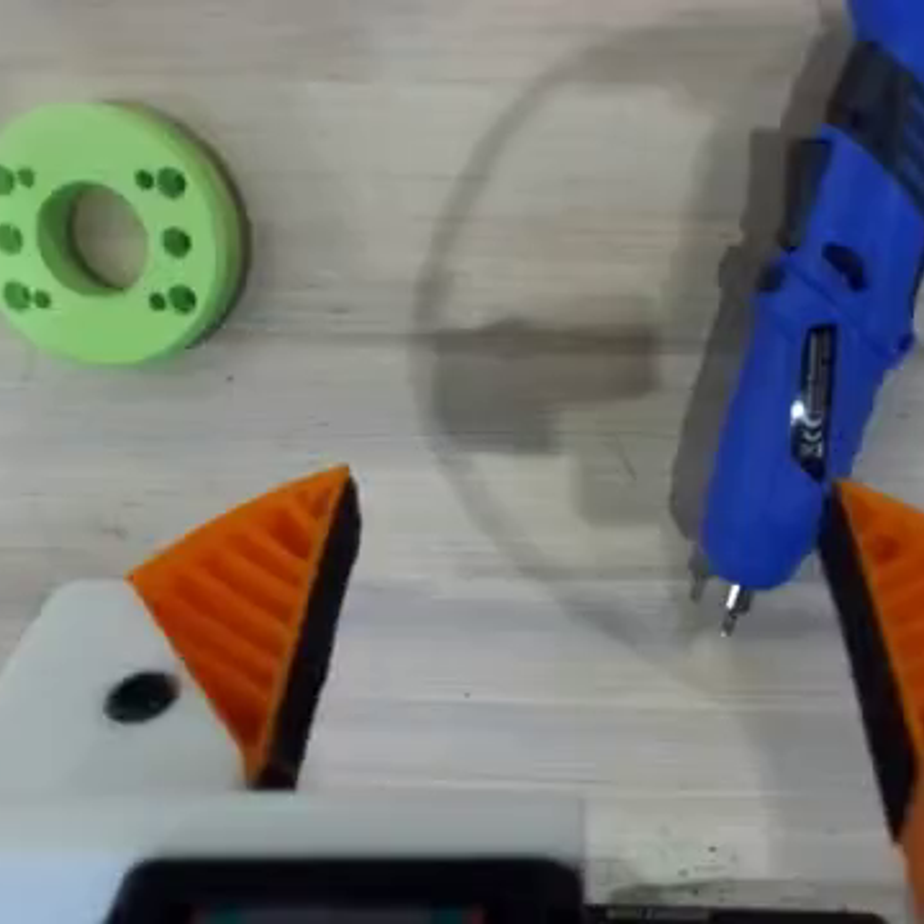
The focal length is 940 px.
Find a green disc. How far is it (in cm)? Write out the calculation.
Location: (78, 145)
Opposite edges: (106, 106), (106, 363)
Apparent size = 363 - 106 = 257 px
True size: about 8.5 cm
Distance from the camera = focal length * true size / apparent size = 940 * 8.5 / 257 = 31.1 cm
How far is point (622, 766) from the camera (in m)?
0.390
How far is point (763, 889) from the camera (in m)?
0.405
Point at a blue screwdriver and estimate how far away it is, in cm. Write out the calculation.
Location: (876, 168)
Opposite edges: (758, 292), (912, 330)
Apparent size = sqrt((912 - 758)^2 + (330 - 292)^2) = 159 px
True size: about 5.1 cm
Distance from the camera = focal length * true size / apparent size = 940 * 5.1 / 159 = 30.2 cm
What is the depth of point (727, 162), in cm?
32.1
